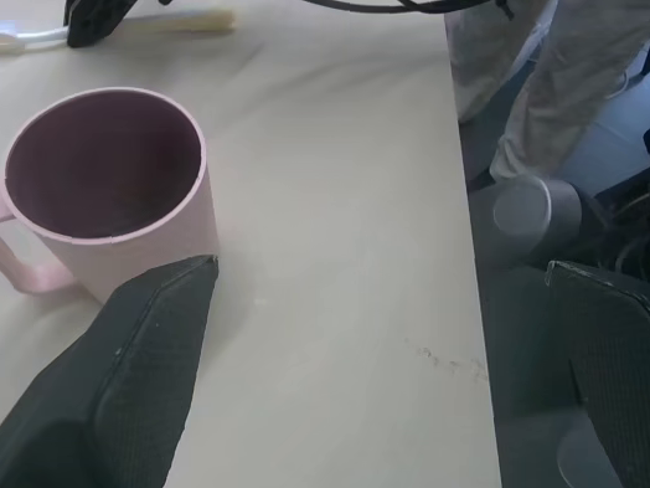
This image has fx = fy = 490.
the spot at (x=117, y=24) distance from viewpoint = 14.3 inches.
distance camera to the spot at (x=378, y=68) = 14.9 inches.
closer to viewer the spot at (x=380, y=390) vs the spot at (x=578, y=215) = The spot at (x=380, y=390).
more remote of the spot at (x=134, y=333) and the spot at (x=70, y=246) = The spot at (x=70, y=246).
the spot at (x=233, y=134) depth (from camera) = 13.4 inches.
